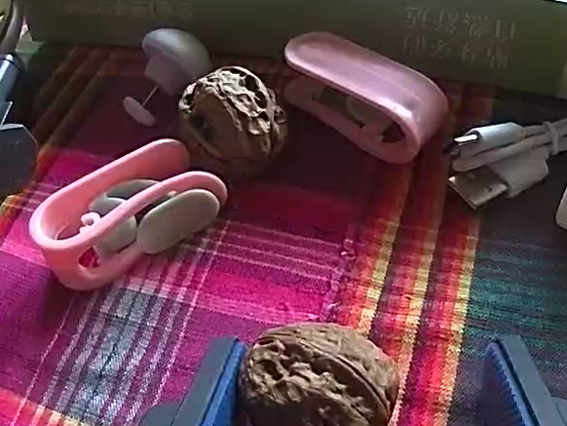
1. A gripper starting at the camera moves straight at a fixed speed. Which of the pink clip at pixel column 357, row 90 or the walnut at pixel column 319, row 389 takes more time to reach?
The pink clip.
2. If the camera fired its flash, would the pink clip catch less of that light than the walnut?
Yes.
